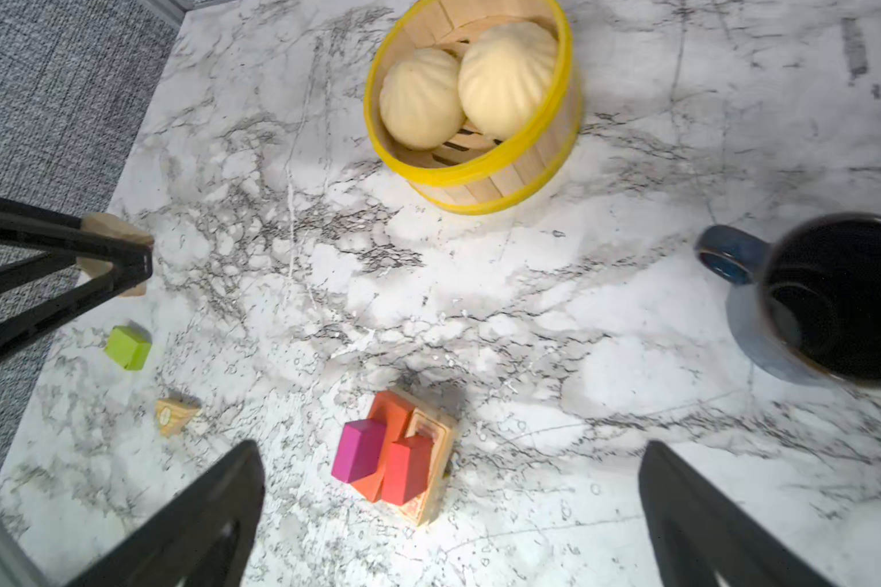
Hey, is the hand aimed at the basket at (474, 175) to within about 0.009 meters? (Y/N)
Answer:
N
what's the forward distance to the basket from the fingertips along the approach axis
[meters] Number only.
Answer:
0.186
Do we move right or left to line up with the dark mug?
Answer:
right
